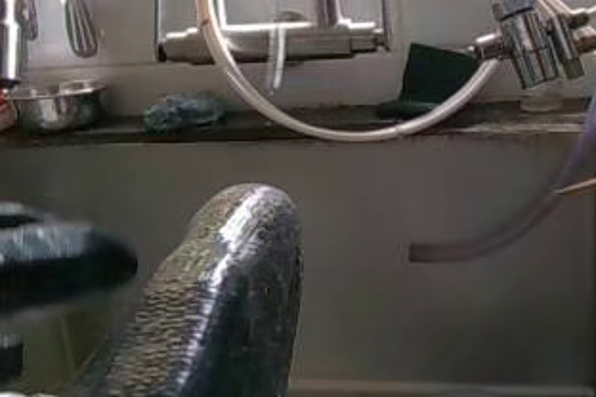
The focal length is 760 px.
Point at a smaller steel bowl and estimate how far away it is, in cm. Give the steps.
Pixel: (60, 107)
Edge pixels: (17, 112), (99, 102)
Apparent size = √((99 − 17)² + (112 − 102)²) = 83 px
Actual size ≈ 7.0 cm
Depth = focal length × actual size / apparent size = 760 × 7.0 / 83 = 64.1 cm
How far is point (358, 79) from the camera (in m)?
0.632
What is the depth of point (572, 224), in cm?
58.3
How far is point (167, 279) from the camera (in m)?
0.072
